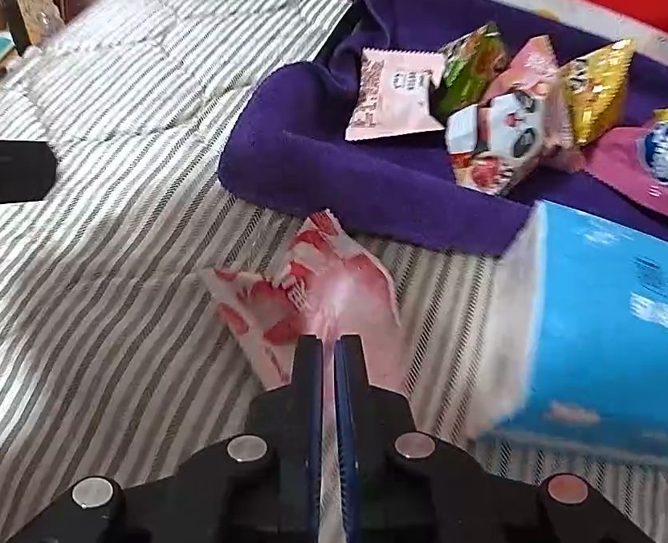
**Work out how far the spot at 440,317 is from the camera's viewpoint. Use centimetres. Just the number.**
22

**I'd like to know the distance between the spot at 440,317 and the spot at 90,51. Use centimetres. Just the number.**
31

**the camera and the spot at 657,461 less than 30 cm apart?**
Yes

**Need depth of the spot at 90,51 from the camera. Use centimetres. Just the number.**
32

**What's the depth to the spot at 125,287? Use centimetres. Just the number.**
22

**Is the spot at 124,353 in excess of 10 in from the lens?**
No

